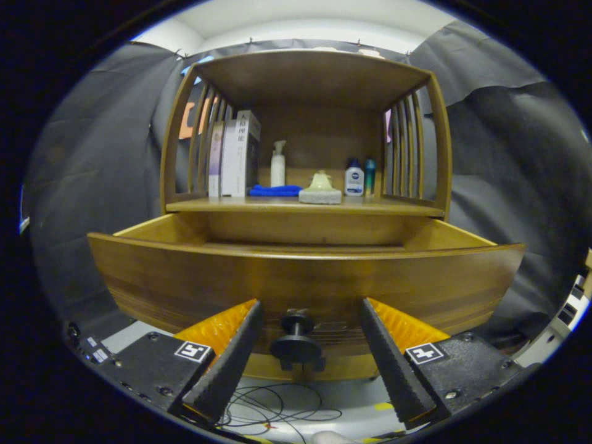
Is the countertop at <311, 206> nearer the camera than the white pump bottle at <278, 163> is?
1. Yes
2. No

1

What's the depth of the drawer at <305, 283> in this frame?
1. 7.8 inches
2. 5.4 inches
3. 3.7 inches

2

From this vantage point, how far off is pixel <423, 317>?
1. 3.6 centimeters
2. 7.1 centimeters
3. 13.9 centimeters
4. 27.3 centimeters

3

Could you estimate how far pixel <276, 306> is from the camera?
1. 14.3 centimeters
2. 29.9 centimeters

1

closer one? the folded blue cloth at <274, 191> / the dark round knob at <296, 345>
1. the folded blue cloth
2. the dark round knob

2

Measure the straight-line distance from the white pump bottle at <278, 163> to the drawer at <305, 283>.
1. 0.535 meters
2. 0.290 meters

1

